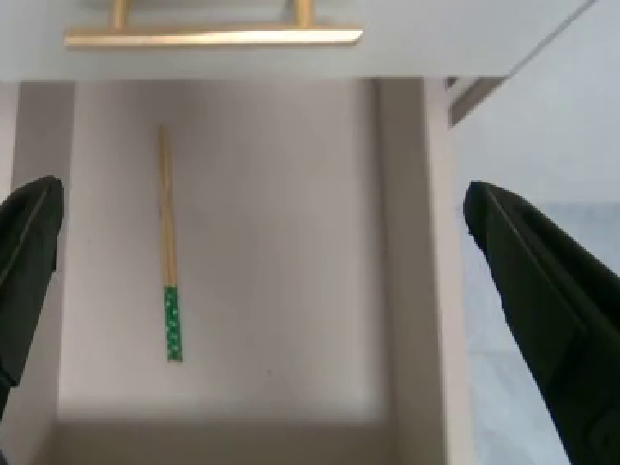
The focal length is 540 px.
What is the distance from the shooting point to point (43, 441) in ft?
1.459

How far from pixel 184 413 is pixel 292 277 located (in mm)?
157

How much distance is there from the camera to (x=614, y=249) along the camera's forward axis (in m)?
0.925

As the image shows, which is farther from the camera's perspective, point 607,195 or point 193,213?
point 607,195

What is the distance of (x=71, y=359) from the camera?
47.7cm

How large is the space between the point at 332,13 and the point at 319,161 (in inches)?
9.87

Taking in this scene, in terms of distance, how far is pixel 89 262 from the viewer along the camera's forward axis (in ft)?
1.596

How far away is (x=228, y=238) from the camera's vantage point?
501 mm

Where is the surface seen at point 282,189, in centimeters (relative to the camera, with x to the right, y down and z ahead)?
(-2.8, -4.2, 51.1)

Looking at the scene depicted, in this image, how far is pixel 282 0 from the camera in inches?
9.88

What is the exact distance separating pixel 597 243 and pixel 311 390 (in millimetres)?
633

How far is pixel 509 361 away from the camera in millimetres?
905

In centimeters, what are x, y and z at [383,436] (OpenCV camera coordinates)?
(6.1, 17.8, 49.3)

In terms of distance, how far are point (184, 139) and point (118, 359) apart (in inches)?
8.55

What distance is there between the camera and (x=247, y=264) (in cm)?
49.9

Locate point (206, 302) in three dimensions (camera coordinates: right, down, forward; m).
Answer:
(-0.097, 0.064, 0.490)

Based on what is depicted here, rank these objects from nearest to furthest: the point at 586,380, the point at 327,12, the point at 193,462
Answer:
the point at 586,380
the point at 327,12
the point at 193,462

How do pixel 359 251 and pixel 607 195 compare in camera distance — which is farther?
pixel 607 195

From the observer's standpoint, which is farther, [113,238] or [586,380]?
[113,238]

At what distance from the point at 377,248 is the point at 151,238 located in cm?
21.1

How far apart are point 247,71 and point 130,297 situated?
0.846 feet

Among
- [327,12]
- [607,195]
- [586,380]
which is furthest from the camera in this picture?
[607,195]

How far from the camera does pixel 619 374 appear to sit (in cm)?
8.8
